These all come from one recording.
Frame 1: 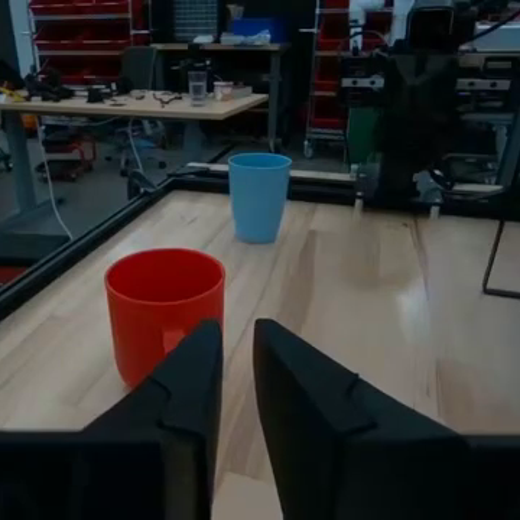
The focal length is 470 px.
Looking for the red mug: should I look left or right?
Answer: Left.
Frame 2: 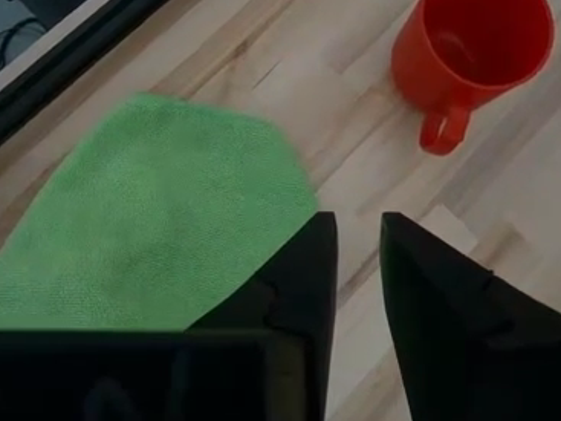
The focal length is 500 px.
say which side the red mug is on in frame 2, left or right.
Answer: Right.
